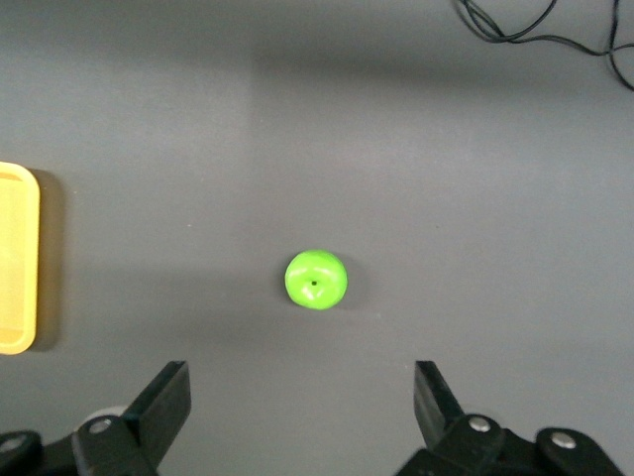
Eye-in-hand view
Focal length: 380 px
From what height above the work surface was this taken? ~526 mm.
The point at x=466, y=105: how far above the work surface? ~0 mm.
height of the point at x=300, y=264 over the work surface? ~53 mm.
